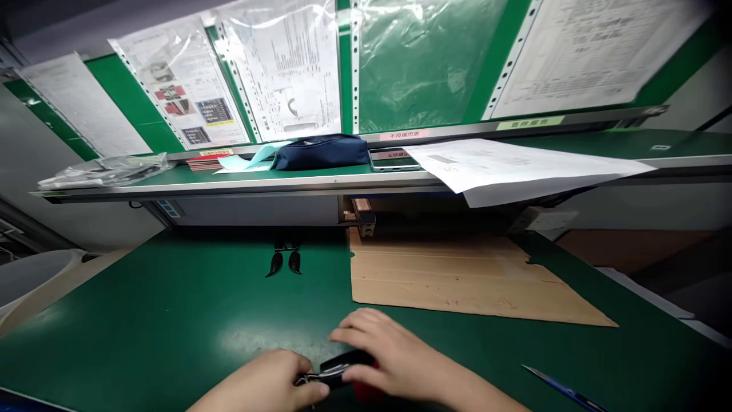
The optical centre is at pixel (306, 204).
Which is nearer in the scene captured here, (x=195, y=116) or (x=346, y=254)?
(x=195, y=116)

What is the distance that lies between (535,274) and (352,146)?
0.675 meters

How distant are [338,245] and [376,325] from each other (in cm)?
39.3

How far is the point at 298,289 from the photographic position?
51.9 centimetres

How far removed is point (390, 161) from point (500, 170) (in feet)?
0.807

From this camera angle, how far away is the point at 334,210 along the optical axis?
2.417 ft

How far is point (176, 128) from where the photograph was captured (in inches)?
20.06

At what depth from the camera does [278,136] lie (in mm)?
484

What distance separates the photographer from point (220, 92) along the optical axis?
42.0 centimetres

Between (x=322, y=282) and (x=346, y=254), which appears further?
(x=346, y=254)

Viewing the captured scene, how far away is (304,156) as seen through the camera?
35.5 cm

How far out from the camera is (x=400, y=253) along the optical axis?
22.74 inches

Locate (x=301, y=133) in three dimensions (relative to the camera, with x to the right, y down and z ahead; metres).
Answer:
(-0.014, -0.242, 0.464)

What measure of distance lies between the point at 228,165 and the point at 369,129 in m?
0.378

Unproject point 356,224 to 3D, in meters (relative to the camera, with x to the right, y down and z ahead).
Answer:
(0.207, 0.113, 0.752)

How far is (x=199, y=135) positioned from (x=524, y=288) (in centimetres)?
101.1

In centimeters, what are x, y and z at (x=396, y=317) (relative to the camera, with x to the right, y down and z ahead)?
(21.6, 36.0, 43.1)

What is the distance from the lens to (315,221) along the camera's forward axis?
2.537 ft

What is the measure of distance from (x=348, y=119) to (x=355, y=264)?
0.530 meters

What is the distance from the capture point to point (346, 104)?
404 mm
